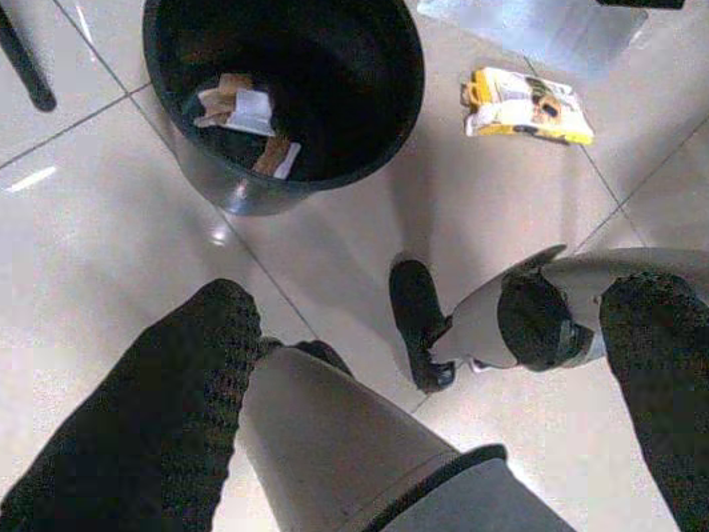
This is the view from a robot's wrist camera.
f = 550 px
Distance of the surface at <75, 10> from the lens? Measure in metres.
0.624 m
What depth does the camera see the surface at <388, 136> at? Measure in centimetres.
50.9 cm
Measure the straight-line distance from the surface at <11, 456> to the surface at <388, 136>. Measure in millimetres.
520 mm
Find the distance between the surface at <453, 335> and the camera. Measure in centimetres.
58.4 cm
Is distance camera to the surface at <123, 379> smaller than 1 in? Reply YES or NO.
NO
